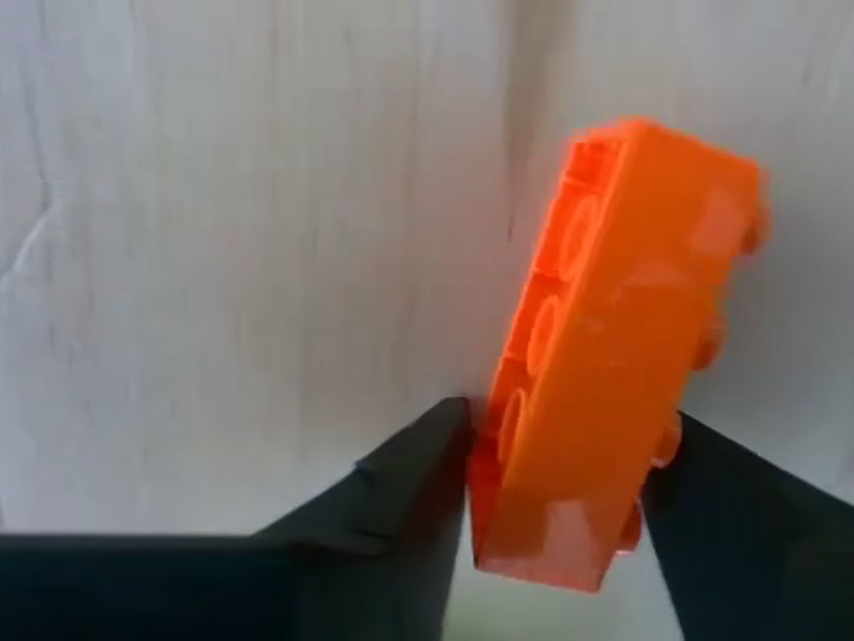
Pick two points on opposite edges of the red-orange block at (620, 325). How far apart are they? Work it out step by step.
True span ≈ 6.2 cm
Edge pixels: (536, 582), (684, 134)
Apparent span = sqrt((684 - 536)^2 + (582 - 134)^2) = 472 px
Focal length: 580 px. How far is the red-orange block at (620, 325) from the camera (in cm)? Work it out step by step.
Depth = focal length * true span / apparent span = 580 * 6.2 / 472 = 7.6 cm
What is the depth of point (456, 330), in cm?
10.3
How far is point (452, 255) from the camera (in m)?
0.10
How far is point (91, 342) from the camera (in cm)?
9.8
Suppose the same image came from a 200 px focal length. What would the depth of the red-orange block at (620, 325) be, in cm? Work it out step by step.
Depth = focal length * true span / apparent span = 200 * 6.2 / 472 = 2.6 cm
